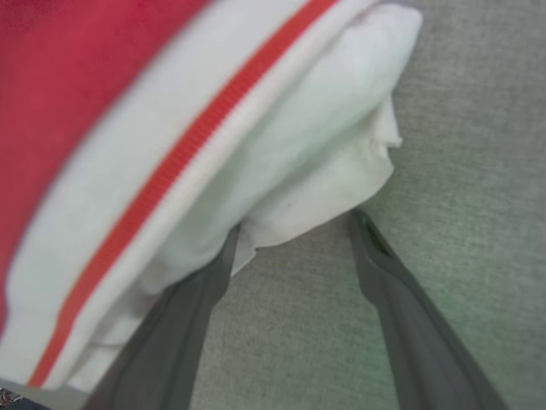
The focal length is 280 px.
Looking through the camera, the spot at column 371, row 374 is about 10 cm away.
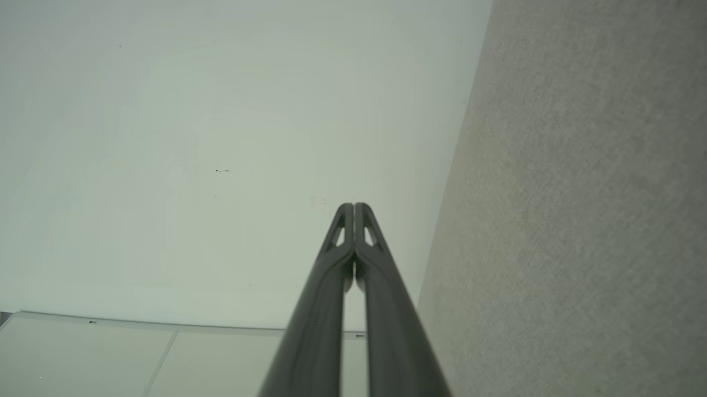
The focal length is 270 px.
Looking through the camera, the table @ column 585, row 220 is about 16 cm away.
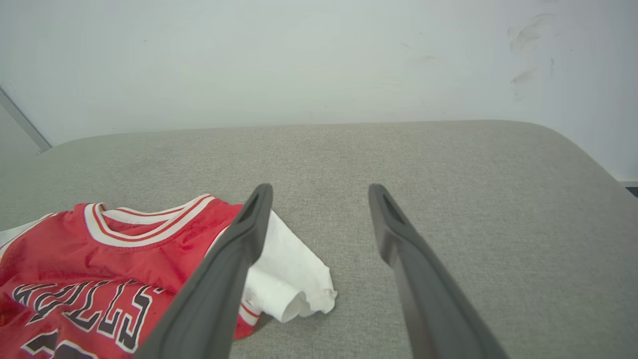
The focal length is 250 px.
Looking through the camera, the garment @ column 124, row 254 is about 24 cm away.
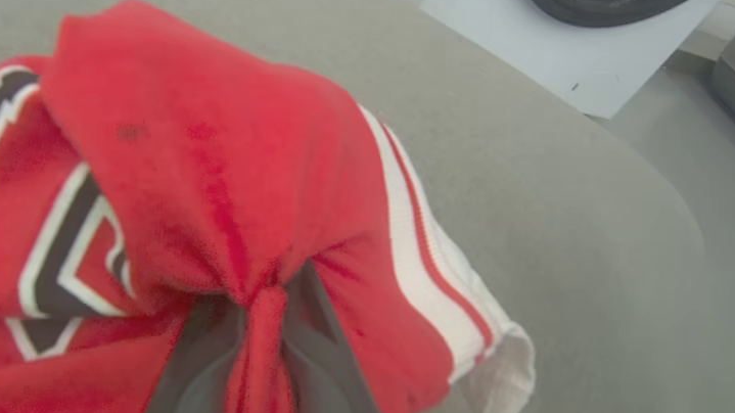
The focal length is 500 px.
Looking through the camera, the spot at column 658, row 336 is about 31 cm away.
